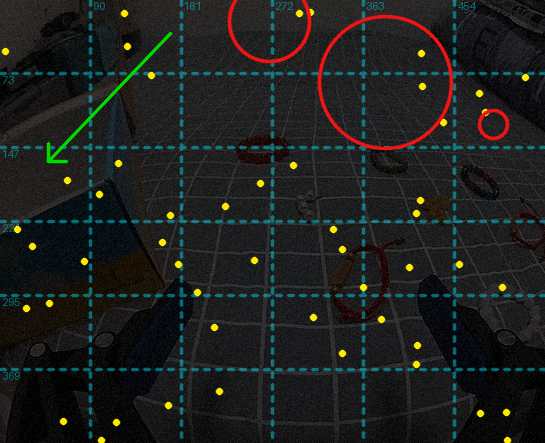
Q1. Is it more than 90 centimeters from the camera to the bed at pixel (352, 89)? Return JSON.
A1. {"answer": false}

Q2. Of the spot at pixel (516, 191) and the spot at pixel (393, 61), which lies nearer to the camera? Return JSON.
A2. {"answer": "spot at pixel (516, 191)"}

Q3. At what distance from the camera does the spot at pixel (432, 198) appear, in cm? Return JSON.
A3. {"answer_cm": 28.1}

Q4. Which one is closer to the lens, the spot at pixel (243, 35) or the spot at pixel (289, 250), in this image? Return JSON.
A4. {"answer": "spot at pixel (289, 250)"}

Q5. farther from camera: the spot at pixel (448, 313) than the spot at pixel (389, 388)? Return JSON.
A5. {"answer": false}

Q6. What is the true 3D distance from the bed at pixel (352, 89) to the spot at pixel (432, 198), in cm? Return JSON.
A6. {"answer_cm": 44.6}

